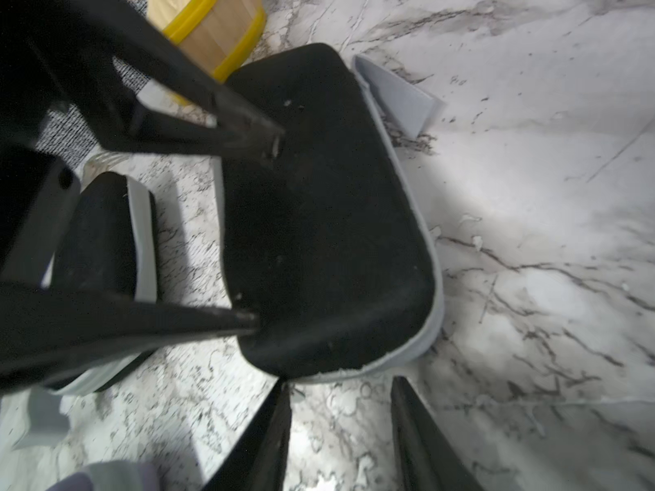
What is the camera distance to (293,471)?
0.401 feet

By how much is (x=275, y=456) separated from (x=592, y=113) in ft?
0.569

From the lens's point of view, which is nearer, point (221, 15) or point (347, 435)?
point (347, 435)

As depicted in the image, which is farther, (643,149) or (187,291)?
(187,291)

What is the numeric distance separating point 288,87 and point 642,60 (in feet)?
0.548

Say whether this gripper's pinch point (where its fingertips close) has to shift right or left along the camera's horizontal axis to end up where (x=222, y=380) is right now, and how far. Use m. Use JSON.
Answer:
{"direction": "left", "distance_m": 0.065}

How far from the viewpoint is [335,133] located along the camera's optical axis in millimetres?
131

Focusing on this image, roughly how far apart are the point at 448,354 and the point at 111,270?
0.696ft

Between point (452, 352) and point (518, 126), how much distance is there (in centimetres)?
10.5

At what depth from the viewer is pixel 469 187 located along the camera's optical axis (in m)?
0.129

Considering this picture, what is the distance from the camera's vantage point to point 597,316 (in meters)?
0.089

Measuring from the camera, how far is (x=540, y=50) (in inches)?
5.37

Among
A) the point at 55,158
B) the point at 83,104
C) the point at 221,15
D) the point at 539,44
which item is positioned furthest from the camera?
the point at 221,15

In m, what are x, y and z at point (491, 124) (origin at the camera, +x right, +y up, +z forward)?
(0.085, 0.058, 0.135)

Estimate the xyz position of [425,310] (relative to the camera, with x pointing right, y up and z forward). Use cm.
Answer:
(3.2, -2.0, 8.9)

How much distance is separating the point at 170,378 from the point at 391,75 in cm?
22.4

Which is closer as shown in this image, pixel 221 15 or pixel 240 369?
pixel 240 369

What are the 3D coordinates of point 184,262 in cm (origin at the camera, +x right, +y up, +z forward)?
(-11.2, -1.2, 22.5)

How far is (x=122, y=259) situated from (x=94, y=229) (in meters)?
0.053

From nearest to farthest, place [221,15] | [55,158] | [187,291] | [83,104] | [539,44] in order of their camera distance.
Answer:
[83,104]
[55,158]
[539,44]
[187,291]
[221,15]

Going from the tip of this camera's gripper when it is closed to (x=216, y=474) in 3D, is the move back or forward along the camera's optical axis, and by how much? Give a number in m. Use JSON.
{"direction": "back", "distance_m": 0.035}

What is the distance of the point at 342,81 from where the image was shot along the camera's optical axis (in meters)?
0.145

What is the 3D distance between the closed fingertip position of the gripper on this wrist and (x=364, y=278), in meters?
0.038

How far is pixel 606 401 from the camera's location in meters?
0.081

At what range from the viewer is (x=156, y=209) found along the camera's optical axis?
288 millimetres

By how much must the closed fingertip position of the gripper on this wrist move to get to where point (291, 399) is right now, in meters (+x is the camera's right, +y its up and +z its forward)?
(-0.023, -0.021, 0.039)

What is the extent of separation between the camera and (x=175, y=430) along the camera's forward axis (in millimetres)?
165
